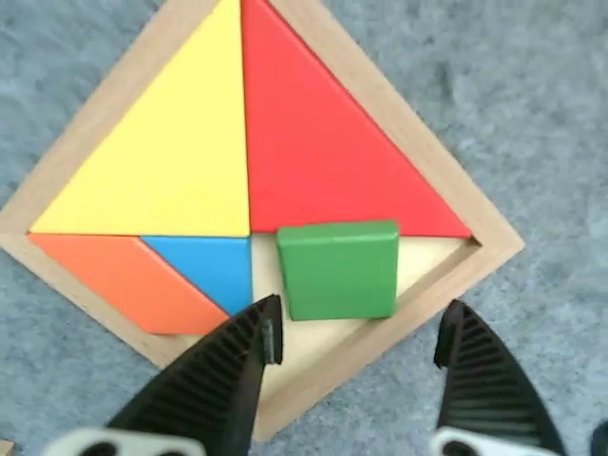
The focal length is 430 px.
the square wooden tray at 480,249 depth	5 inches
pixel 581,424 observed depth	7 inches
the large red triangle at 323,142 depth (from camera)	5 inches
